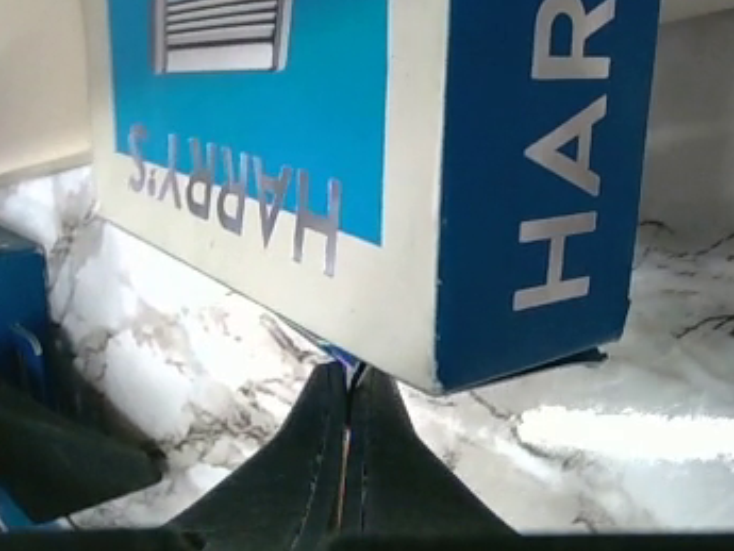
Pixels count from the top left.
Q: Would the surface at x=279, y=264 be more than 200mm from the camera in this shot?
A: no
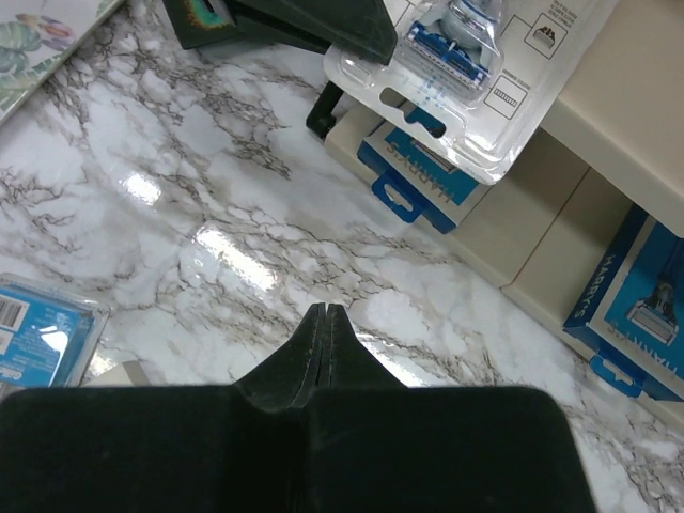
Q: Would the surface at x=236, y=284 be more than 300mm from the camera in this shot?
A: yes
